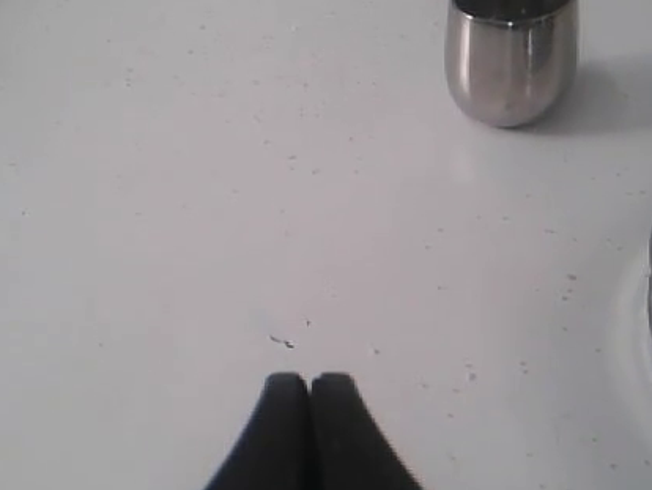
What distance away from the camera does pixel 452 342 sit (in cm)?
35.8

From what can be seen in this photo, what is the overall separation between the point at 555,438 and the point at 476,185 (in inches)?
6.34

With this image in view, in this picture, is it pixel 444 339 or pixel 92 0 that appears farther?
pixel 92 0

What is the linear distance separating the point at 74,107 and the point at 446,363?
341 mm

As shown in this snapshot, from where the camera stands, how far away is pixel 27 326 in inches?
15.60

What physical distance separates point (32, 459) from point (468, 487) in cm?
18.6

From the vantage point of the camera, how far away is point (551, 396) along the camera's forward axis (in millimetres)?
332

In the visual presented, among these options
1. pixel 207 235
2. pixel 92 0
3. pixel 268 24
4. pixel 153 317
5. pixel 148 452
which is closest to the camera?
pixel 148 452

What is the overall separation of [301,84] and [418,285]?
0.205 metres

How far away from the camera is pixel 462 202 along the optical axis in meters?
0.425

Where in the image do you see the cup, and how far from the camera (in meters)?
[512,41], 0.421 meters

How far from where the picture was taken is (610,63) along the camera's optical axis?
0.499 metres

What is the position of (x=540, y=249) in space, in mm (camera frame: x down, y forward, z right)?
(2, 394, 107)

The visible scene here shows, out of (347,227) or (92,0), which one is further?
(92,0)

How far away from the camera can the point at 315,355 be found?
1.185ft

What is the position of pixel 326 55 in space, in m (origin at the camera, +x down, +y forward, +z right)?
(-0.136, 0.555, 0.001)

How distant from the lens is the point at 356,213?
429 millimetres

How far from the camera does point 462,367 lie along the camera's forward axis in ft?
1.139
